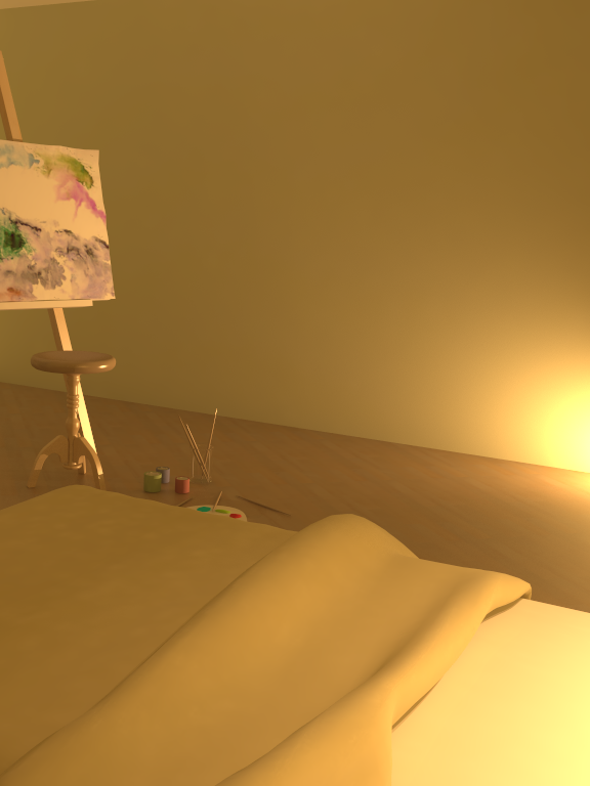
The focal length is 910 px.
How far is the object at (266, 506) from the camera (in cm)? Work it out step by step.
Edge pixels: (237, 496), (290, 515)
Physical size ≈ 22.6 cm
Size in pixels = √((290 − 237)² + (515 − 496)²) = 56 px
Depth = focal length × physical size ÷ size in pixels = 910 × 22.6 ÷ 56 = 367.2 cm
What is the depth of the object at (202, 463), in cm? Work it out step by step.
Edge pixels: (208, 443), (209, 482)
Physical size ≈ 17.2 cm
Size in pixels = √((209 − 208)² + (482 − 443)²) = 39 px
Depth = focal length × physical size ÷ size in pixels = 910 × 17.2 ÷ 39 = 401.3 cm
